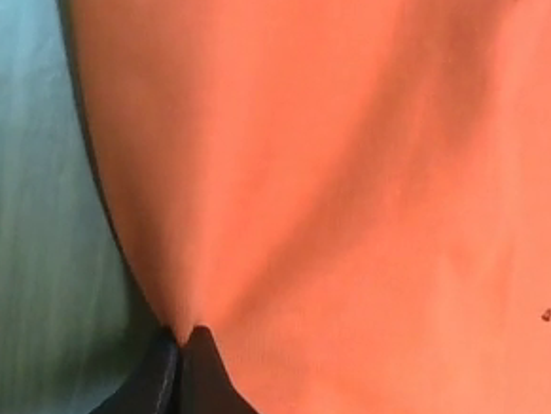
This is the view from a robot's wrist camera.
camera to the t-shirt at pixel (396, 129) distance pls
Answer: 16.2 centimeters.
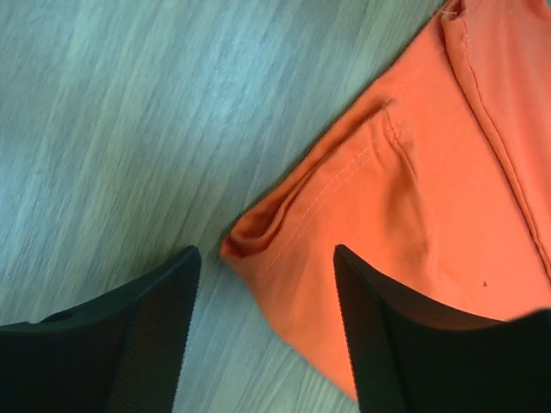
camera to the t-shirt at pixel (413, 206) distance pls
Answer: 19.0 centimeters.
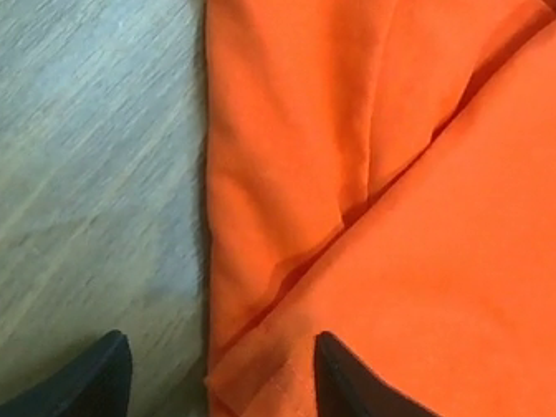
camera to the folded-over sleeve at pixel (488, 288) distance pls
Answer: 19.6 centimeters.
